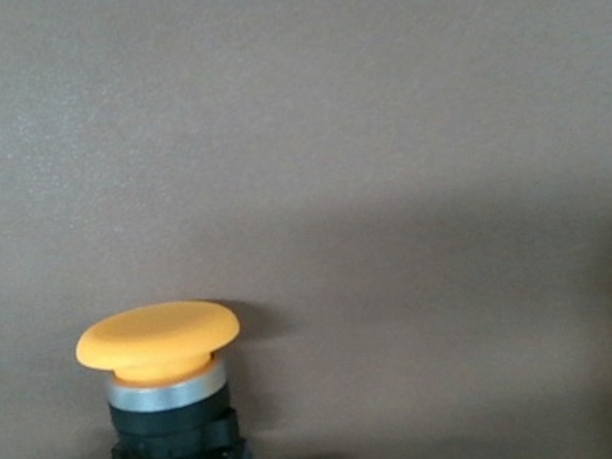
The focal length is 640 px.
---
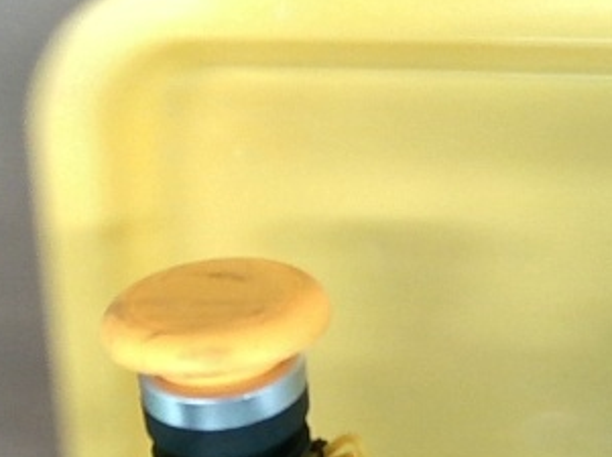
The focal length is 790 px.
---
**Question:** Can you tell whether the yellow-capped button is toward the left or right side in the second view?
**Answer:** Left.

